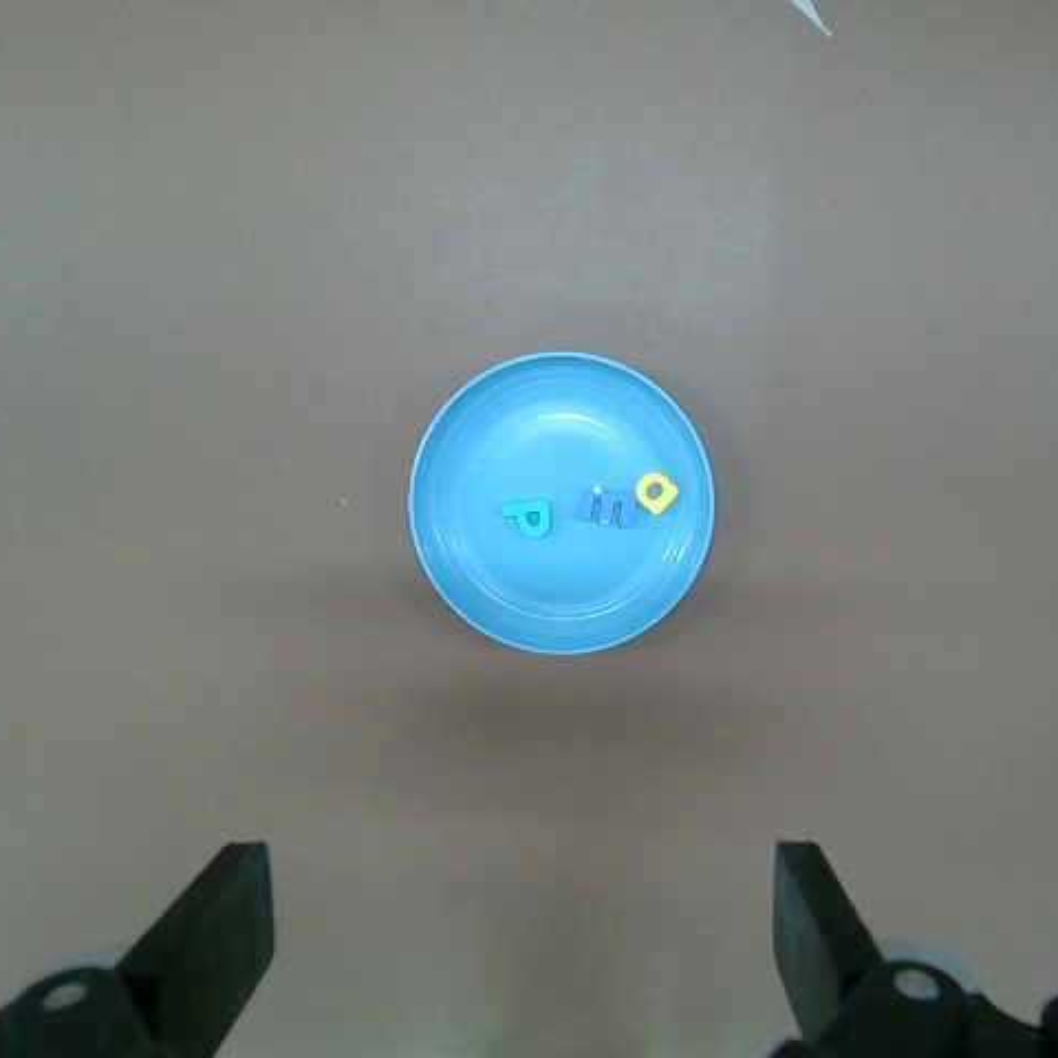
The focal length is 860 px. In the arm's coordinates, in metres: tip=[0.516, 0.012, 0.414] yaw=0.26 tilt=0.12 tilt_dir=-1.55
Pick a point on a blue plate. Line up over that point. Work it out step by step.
Blue plate: pixel (560, 474)
Where the gripper would land: (582, 506)
Error right in the picture ≈ -0.013 m
Error up in the picture ≈ 0.021 m
Picture right, in the arm's axes = (cos(yaw), sin(yaw)) = (cos(0.26), sin(0.26)) = (0.966, 0.257)
Picture up, in the arm's axes = (-sin(yaw), cos(yaw)) = (-0.257, 0.966)
Move = error right * picture right + error up * picture up = -0.013 * (0.966, 0.257) + 0.021 * (-0.257, 0.966) = (-0.018, 0.017) m
New position = tip + move = (0.516, 0.012) + (-0.018, 0.017) = (0.498, 0.029) m
Distance to move = sqrt((-0.018)^2 + 0.017^2) = 0.025 m
Already lined up (within 0.02 m)? 0.025 >= 0.02, so no
